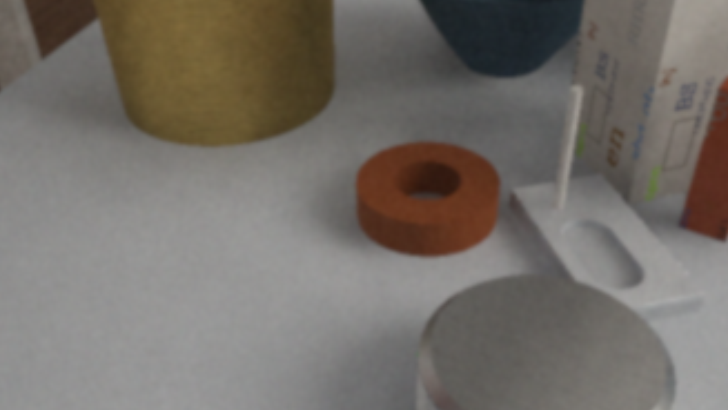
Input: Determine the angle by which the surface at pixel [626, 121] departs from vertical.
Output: approximately 0 degrees
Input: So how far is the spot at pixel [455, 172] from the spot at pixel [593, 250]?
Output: approximately 0.074 m
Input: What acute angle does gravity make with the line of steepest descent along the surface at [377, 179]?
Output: approximately 90 degrees
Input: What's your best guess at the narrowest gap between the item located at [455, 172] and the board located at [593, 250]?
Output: approximately 0.007 m
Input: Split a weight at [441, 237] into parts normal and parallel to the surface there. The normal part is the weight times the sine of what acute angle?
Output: approximately 0 degrees
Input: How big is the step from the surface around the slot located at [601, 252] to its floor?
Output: approximately 0.005 m
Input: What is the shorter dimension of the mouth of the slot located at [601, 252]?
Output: approximately 0.023 m
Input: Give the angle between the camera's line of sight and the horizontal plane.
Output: approximately 36 degrees
